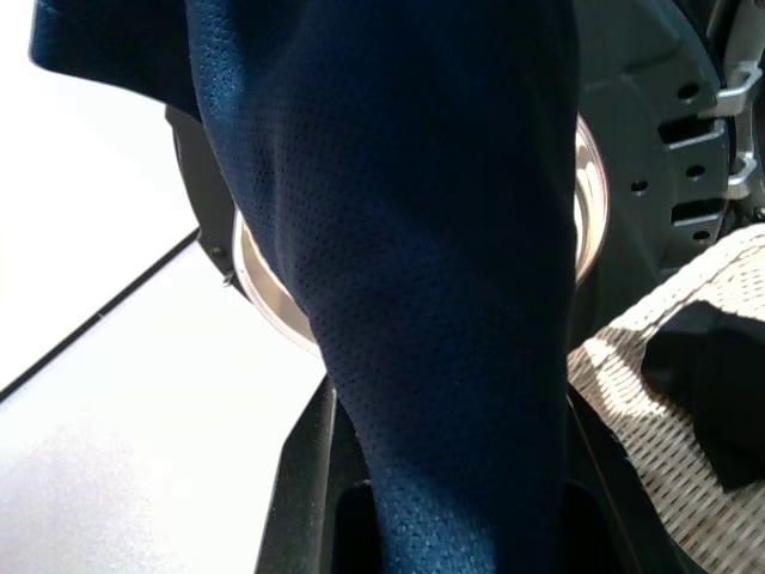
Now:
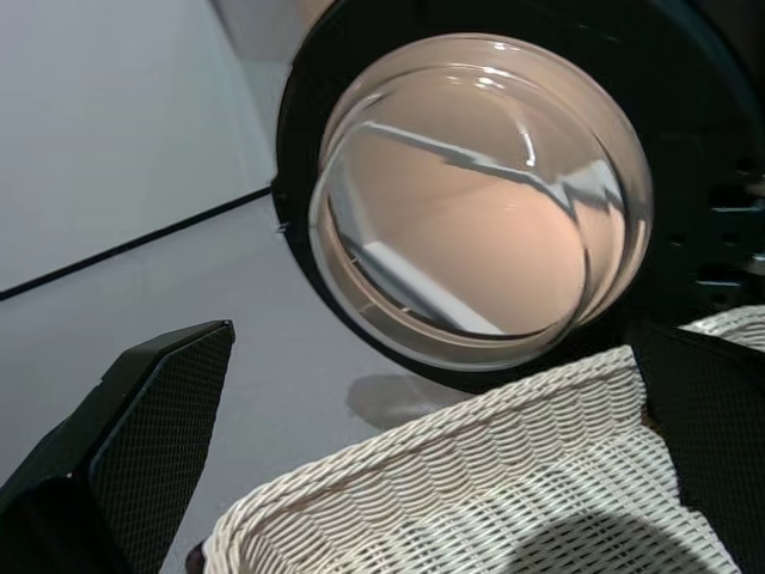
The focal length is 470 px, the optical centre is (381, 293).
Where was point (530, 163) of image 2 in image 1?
hidden
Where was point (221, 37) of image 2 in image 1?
hidden
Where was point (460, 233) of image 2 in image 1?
hidden
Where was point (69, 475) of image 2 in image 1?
on the gripper
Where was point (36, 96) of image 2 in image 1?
out of view
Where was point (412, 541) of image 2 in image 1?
out of view
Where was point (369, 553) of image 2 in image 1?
out of view
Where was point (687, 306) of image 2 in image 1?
[670, 251]
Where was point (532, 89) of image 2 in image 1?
hidden
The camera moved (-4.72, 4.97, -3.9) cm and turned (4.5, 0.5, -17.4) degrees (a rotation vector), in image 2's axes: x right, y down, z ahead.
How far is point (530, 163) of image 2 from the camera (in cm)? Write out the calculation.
Match in image 1: hidden, so can't triangulate
Estimated depth ≈ 34.0 cm
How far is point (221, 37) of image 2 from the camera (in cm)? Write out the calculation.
Match in image 1: hidden, so can't triangulate
Estimated depth ≈ 157.1 cm
